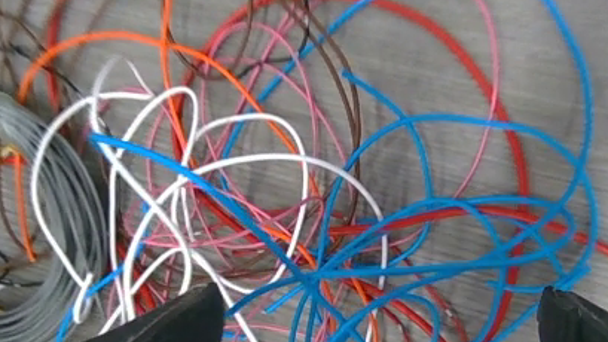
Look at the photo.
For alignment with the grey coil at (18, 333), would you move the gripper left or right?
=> Left.
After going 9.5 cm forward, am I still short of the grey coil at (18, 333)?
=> No.
